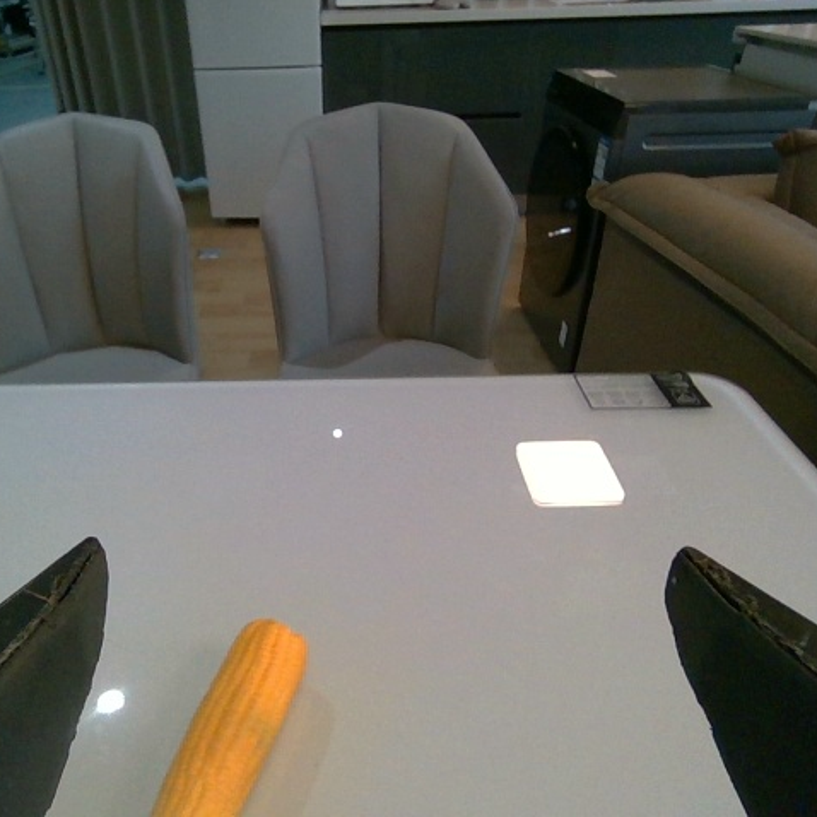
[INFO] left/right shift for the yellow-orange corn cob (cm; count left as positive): 7
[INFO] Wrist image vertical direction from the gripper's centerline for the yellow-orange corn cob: down
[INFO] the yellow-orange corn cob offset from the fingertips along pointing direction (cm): 16
